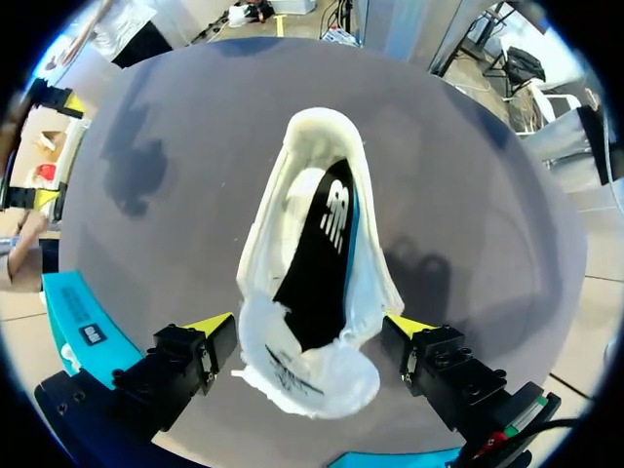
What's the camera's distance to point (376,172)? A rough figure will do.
Approximately 216 millimetres.
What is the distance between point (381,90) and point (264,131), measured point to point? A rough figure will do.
Approximately 170 millimetres.
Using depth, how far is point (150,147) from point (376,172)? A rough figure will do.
Approximately 362 millimetres.
